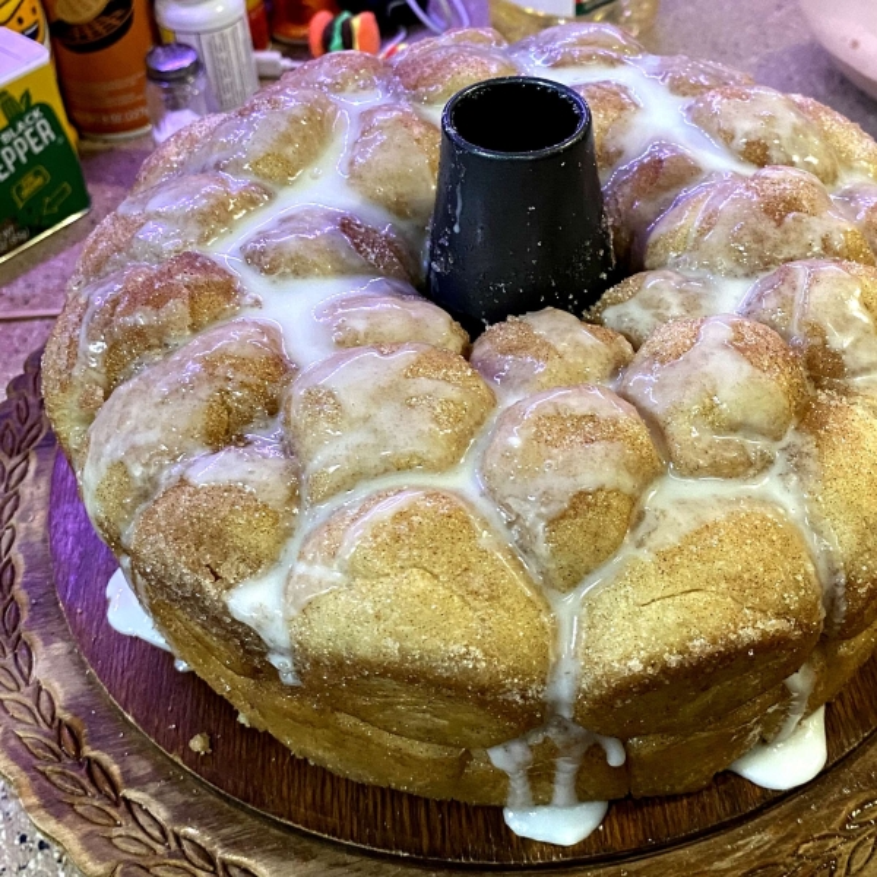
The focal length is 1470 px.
| width of the glass jar at (176, 88) | 4.0cm. |
